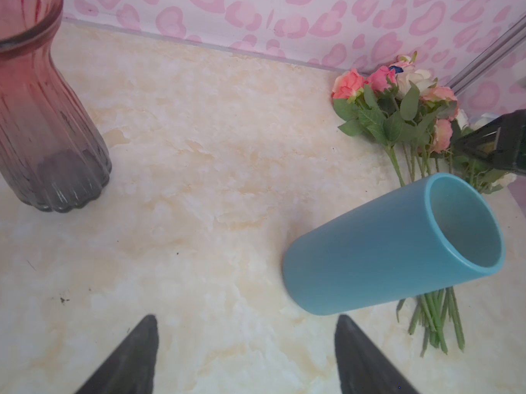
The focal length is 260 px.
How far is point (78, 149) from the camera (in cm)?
25.7
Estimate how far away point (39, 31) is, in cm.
15.0
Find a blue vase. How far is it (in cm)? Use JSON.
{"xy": [419, 241], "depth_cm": 18.0}
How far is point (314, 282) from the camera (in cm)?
28.8
